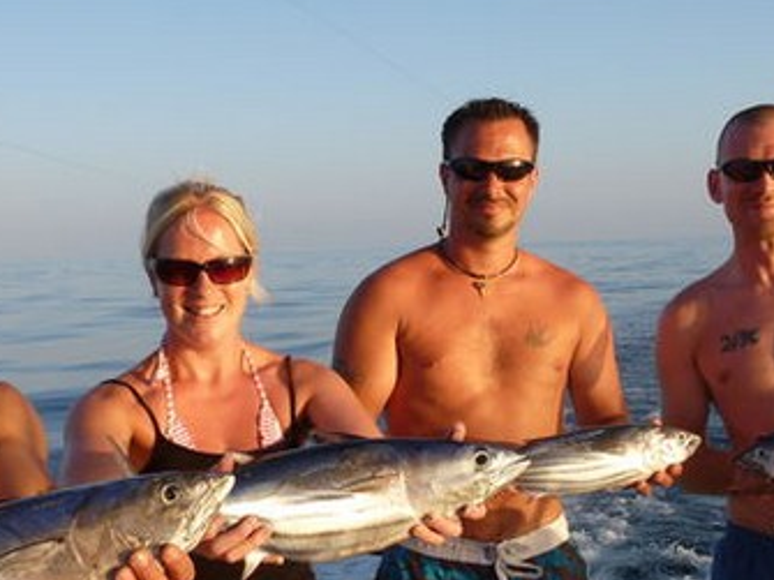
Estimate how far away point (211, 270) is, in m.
1.730
